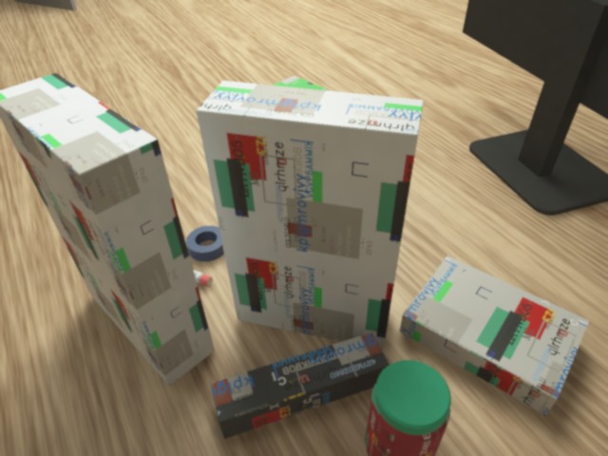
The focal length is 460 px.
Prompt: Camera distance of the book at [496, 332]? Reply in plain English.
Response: 20.5 in from the camera.

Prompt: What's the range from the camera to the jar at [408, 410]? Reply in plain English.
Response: Looks like 14.8 in.

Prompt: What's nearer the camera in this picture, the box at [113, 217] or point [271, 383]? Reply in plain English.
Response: Closer: the box at [113, 217]

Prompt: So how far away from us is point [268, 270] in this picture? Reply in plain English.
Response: It's roughly 19.9 in from the lens.

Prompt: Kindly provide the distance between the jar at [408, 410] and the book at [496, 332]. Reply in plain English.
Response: Close to 7.8 in.

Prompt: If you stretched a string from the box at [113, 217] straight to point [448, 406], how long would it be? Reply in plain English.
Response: That's roughly 12.2 in.

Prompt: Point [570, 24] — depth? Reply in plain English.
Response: Roughly 25.6 in.

